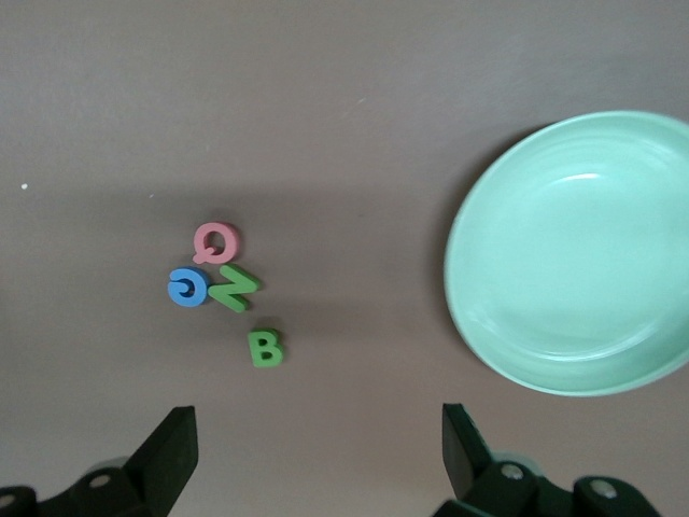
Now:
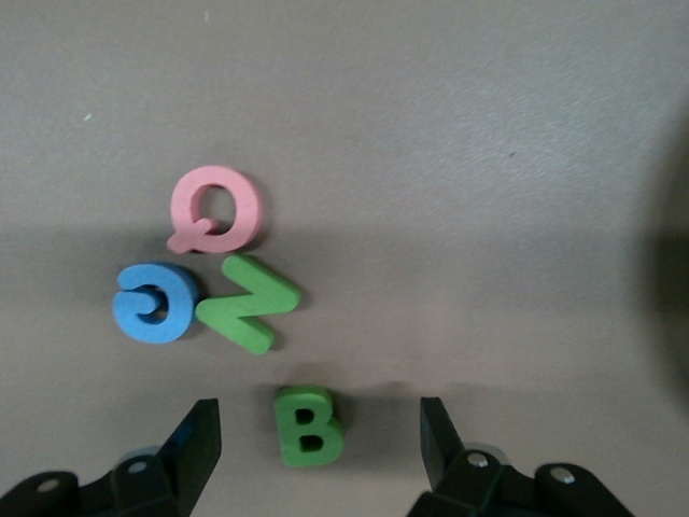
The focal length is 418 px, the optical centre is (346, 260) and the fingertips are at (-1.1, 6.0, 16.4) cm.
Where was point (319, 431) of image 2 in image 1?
[270, 349]
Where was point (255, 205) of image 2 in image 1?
[235, 241]
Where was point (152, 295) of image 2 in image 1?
[186, 283]
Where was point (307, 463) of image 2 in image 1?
[265, 365]
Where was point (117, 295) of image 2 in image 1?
[169, 283]
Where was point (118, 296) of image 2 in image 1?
[170, 284]
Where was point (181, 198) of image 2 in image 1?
[198, 238]
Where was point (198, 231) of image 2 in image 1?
[207, 253]
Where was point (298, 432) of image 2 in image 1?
[260, 349]
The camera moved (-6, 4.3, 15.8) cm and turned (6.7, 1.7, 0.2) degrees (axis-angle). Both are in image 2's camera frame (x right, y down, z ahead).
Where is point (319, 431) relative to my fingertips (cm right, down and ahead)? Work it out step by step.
In image 1: (270, 349)
Lens distortion: small
Without the rotation = (270, 349) rotated by (-6.7, -1.7, -0.2) degrees = (255, 403)
Shift in x = 255 - 319 = -64 px
Pixels from centre = 255 - 346 = -91 px
Depth = (focal length * move right - pixels from centre * move ahead) / shift = (418 * (-6) - (-91) * 15.8) / (-64) = (-2508 - (-1437.8)) / (-64) = -1070.2 / (-64) = 16.7 cm
Right of the camera = (x - centre x) * depth / focal length = (319 - 346) * 16.7 / 418 = -1.1 cm
Down from the camera = (y - centre y) * depth / focal length = (431 - 260) * 16.7 / 418 = 6.8 cm
From the fingertips = (right, down, depth) - fingertips = (-1.1, 6.8, 16.7) - (-1.1, 6.0, 16.4) = (0.0, 0.8, 0.3) cm
Is that point where the fingertips would close? yes
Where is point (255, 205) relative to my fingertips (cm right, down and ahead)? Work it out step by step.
In image 1: (235, 241)
Lens distortion: small
Without the rotation = (235, 241) rotated by (-6.7, -1.7, -0.2) degrees = (221, 290)
Shift in y = 290 - 205 = 85 px
Pixels from centre = 290 - 260 = 30 px
Depth = (focal length * move down - pixels from centre * move ahead) / shift = (418 * 4.3 - 30 * 15.8) / 85 = (1797.4 - 474) / 85 = 1323.4 / 85 = 15.6 cm
Right of the camera = (x - centre x) * depth / focal length = (255 - 346) * 15.6 / 418 = -3.4 cm
Down from the camera = (y - centre y) * depth / focal length = (205 - 260) * 15.6 / 418 = -2.1 cm
From the fingertips = (right, down, depth) - fingertips = (-3.4, -2.1, 15.6) - (-1.1, 6.0, 16.4) = (-2.3, -8.1, -0.8) cm
Is that point where the fingertips would close? no
